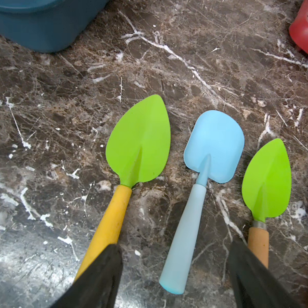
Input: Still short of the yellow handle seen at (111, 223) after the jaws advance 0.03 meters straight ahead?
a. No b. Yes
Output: b.
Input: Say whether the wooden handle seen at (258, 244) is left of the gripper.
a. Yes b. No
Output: b.
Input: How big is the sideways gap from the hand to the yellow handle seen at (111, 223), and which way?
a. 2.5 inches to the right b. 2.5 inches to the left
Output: b.
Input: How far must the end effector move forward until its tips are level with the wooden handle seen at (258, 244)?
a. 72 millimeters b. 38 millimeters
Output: a.
